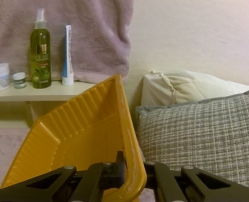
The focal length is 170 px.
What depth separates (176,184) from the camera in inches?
2.72

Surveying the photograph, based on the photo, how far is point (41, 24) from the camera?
0.31 metres

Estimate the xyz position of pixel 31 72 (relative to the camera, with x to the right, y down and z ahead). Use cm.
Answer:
(-20.3, -6.6, 33.9)

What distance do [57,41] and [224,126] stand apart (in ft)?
1.21

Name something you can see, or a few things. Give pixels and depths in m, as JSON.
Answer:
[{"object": "grey pillow", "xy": [232, 129], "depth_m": 0.225}, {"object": "yellow tray", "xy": [81, 124], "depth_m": 0.310}]

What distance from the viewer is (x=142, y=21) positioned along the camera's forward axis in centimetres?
40.3

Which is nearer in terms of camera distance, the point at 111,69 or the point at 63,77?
the point at 63,77

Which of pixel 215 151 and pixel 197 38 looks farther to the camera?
pixel 197 38

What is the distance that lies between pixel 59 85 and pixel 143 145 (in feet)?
0.74

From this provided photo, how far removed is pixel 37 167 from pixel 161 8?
439mm

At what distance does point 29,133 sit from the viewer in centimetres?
26.1

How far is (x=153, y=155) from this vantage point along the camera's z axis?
0.30 metres

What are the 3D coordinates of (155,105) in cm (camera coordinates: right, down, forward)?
(7.6, 1.1, 41.8)

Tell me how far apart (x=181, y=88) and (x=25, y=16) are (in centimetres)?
38.8

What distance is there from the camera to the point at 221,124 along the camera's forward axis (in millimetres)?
242

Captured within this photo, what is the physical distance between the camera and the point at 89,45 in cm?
37.2

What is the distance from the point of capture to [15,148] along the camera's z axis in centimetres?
29.6

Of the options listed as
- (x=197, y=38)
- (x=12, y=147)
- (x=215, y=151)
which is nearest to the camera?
(x=215, y=151)
